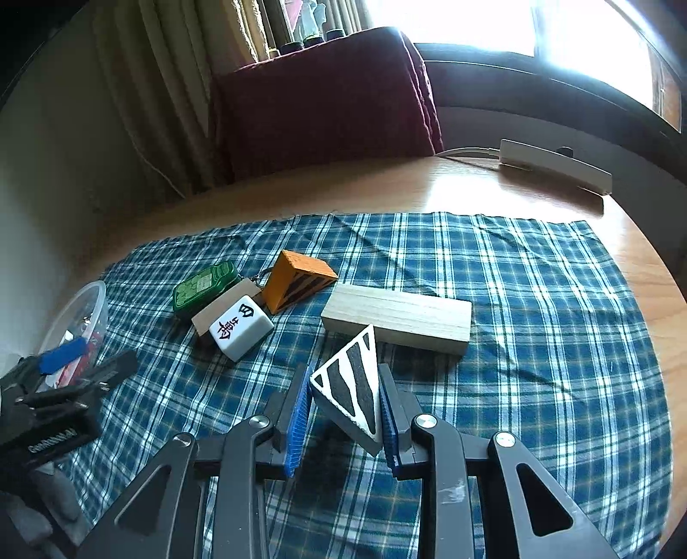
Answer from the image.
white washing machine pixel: No white washing machine in this image.
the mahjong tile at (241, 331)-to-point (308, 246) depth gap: 8 centimeters.
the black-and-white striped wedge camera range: 10 centimeters.
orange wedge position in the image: (299, 282)
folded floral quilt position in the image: No folded floral quilt in view.
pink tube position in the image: No pink tube visible.
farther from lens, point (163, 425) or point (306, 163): Point (306, 163).
